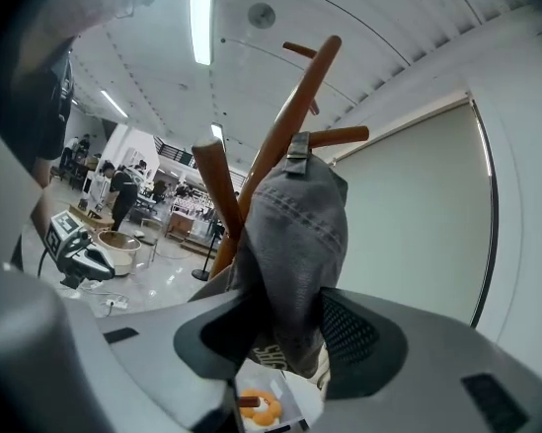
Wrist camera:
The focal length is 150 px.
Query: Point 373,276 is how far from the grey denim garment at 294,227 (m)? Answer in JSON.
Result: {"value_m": 1.23}
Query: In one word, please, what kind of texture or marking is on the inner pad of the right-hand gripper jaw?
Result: Dotted
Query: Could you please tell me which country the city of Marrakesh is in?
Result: Marrakesh is in Morocco.
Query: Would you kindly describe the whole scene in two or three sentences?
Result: A gripper's two jaws are at a grey fabric item, which looks like a cap, hanging by a brown wooden rack with several pegs. Behind it is a bright indoor workspace with a shiny floor, ceiling lights, equipment and a few people. A large pale panel with a dark edge stands on the right.
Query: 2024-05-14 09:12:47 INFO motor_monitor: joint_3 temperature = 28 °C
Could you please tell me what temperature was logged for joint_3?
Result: The logged temperature for joint_3 was 28 °C.
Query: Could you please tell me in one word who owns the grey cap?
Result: Unknown
